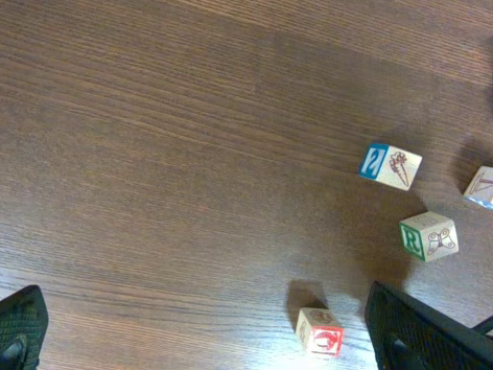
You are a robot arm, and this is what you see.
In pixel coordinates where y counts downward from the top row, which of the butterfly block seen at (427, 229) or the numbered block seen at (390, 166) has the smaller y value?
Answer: the numbered block
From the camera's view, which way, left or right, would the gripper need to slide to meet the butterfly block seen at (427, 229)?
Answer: right
